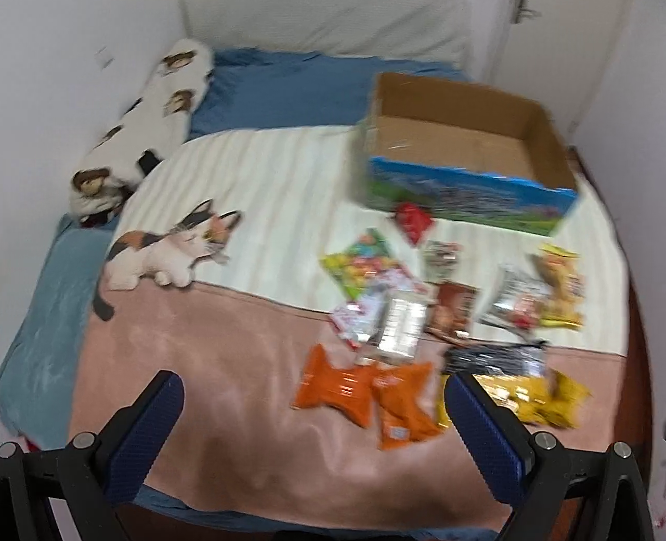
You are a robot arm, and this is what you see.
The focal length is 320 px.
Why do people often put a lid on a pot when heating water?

A lid keeps the heat in so the water boils faster.

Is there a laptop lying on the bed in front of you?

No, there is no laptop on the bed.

Tell me how far into the scene pixel (x=132, y=213) sits, measured from the camera. (in cm) Round it. Format: JSON

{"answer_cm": 47}

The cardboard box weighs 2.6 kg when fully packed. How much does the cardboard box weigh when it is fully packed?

2.6 kg

Check: the pink blanket at (x=217, y=372) nearer than 60cm to camera? Format: JSON

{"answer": true}

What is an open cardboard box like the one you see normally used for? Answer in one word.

Storage

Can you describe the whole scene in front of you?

I'm looking down at a bed with a striped and pinkish cover that has a cat design on it. A number of colorful packets are spread over the cover, near an open cardboard box. There are white walls on both sides and a door in the background.

Pixel (x=284, y=148) is how far from the camera, in cm? Round it. Format: JSON

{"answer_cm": 51}

